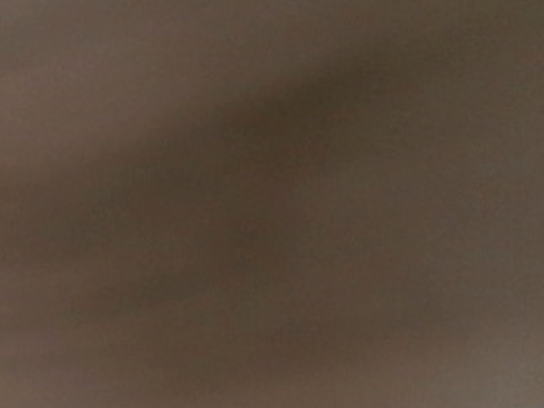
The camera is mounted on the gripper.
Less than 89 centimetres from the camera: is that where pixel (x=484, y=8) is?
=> Yes.
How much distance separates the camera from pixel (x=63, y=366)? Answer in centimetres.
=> 46.8
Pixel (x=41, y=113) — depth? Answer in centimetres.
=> 38.7
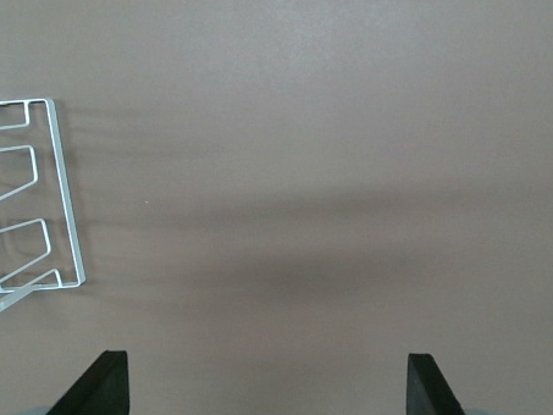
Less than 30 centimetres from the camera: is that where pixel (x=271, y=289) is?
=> No.
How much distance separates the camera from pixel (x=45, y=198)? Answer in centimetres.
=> 57.9
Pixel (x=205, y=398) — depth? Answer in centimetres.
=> 62.4
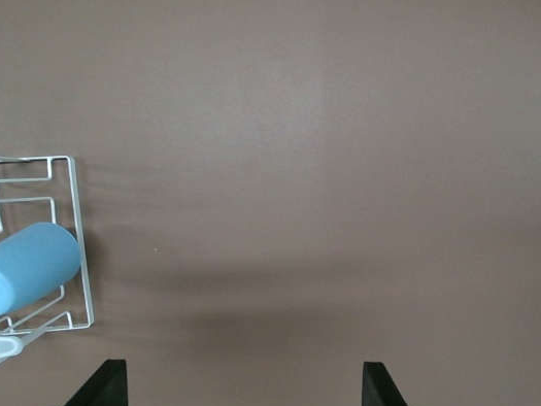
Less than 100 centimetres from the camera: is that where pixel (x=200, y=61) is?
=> Yes.
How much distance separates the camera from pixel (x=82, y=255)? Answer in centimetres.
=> 52.2
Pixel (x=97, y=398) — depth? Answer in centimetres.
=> 12.2
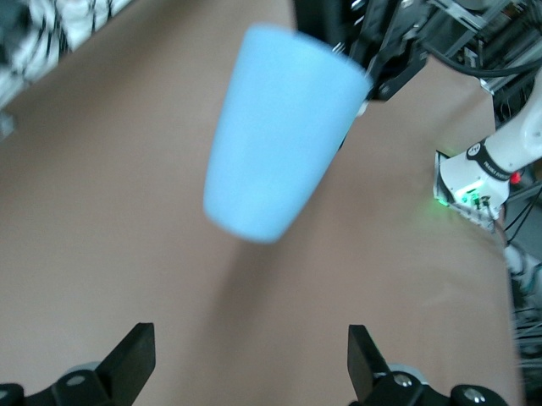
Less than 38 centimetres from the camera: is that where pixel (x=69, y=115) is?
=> No.
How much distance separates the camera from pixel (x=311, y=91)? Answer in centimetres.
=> 16.8
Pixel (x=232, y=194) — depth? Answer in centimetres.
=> 19.2
